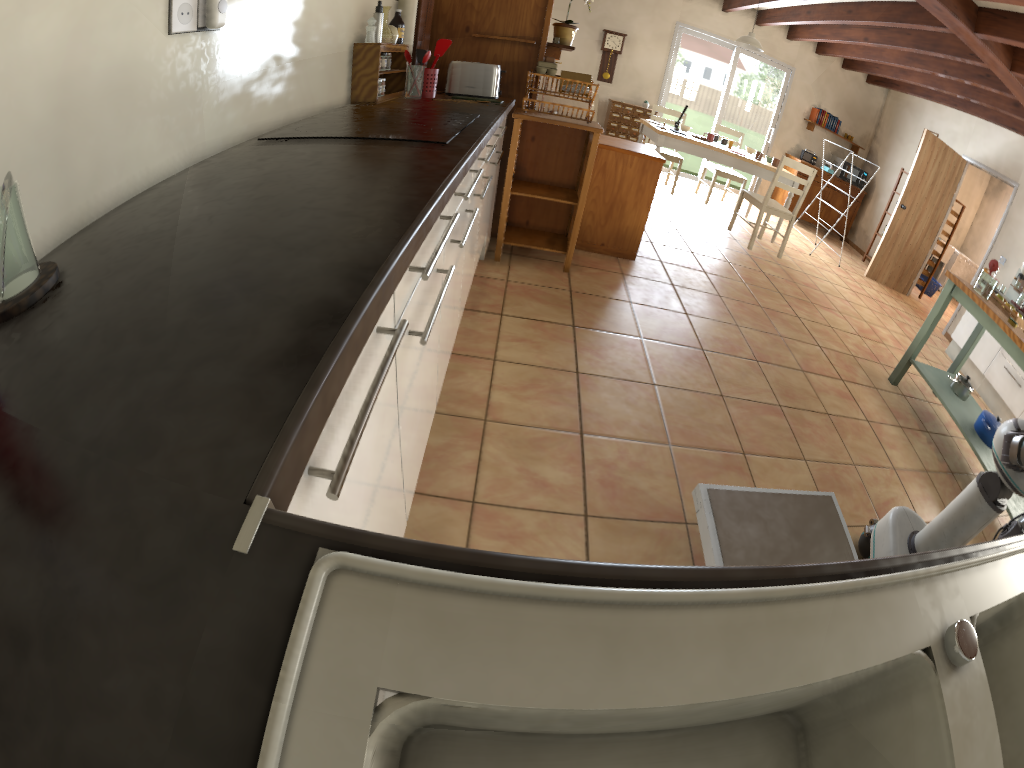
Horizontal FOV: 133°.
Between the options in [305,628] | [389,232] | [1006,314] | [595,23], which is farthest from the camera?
[595,23]

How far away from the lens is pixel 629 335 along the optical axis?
2.07 metres

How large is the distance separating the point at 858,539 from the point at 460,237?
1830 millimetres

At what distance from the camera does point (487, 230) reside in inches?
90.38

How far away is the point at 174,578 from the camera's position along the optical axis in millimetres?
172

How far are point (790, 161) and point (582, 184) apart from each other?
2.33 m

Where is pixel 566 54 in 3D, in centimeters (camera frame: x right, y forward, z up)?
(68.0, 443.5, 411.3)

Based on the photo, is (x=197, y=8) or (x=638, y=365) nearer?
(x=197, y=8)

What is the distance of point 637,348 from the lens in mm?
2001

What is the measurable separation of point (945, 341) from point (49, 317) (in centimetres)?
617.3

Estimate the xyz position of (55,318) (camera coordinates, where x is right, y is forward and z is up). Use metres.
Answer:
(-0.509, 0.301, 0.073)

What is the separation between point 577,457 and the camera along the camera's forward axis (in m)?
1.46

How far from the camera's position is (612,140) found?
2.50 meters

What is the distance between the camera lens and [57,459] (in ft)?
0.64

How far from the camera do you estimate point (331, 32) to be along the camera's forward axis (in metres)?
1.10

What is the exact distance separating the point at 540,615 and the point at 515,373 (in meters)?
1.56

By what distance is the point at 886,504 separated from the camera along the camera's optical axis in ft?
4.72

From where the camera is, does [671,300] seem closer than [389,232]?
No

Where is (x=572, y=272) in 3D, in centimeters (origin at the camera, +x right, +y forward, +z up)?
(35.0, 249.0, 64.5)

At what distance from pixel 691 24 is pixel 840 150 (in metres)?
2.90

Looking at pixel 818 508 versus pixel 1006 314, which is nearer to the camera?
pixel 818 508

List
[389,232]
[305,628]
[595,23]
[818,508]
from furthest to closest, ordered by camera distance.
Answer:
[595,23], [818,508], [389,232], [305,628]

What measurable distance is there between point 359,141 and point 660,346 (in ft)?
5.33
